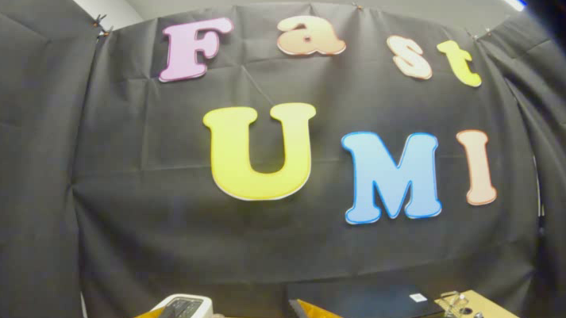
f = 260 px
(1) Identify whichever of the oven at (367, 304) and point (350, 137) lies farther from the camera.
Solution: Point (350, 137).
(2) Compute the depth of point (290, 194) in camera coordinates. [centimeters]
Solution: Approximately 74 centimeters.
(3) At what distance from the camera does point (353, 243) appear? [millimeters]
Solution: Approximately 734 millimeters.
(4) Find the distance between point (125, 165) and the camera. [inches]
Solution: Approximately 28 inches.
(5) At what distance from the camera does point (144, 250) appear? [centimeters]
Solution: Approximately 68 centimeters.
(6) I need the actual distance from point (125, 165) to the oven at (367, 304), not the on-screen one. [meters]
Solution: Approximately 0.83 meters.
